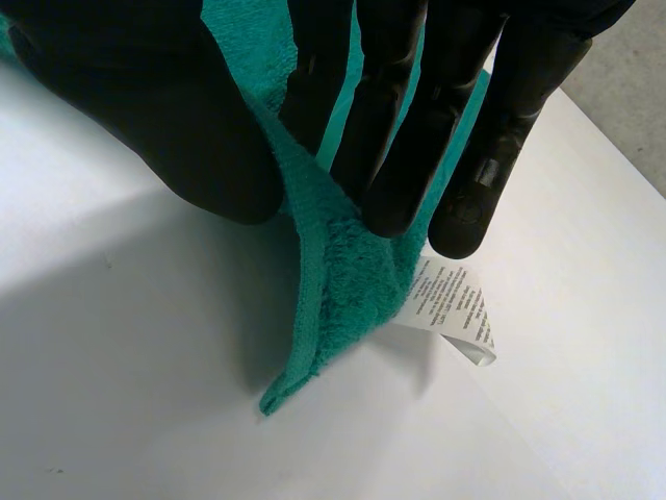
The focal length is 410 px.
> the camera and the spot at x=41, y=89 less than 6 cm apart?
No.
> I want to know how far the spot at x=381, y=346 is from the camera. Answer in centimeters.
17.3 cm.
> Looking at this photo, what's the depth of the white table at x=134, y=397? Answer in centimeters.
12.0 cm.
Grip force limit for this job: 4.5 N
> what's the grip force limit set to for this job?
The grip force limit is 4.5 N.
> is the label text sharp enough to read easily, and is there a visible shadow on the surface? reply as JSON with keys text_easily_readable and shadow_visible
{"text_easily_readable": false, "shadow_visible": true}
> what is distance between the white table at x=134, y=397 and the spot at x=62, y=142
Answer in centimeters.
9.6 cm.
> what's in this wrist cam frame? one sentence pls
A black robotic hand is over a teal towel with a printed white label, on a white surface.
